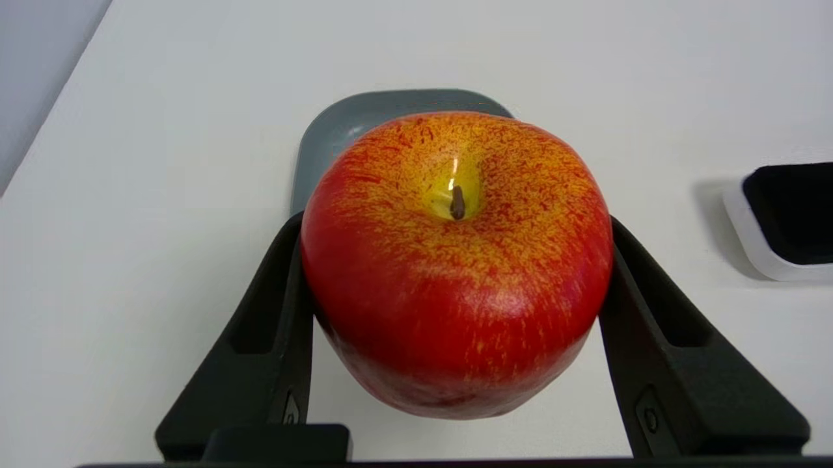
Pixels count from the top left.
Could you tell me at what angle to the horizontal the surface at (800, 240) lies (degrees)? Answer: 7 degrees
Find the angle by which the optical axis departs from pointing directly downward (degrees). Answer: 28 degrees
